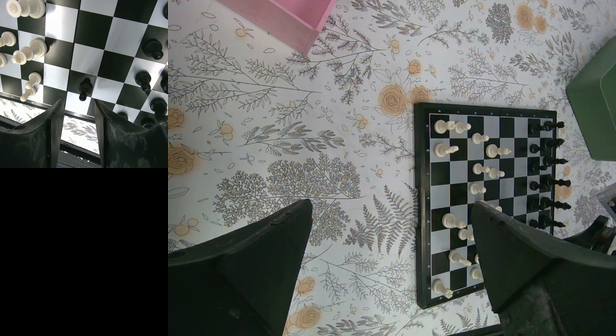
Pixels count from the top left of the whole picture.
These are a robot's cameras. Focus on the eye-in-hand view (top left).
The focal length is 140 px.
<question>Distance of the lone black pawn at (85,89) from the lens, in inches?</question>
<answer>approximately 6.3 in</answer>
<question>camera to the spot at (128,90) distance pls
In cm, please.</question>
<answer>approximately 16.2 cm</answer>
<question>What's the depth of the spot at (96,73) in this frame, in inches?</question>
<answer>approximately 6.2 in</answer>
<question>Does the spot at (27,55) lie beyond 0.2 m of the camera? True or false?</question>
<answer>false</answer>
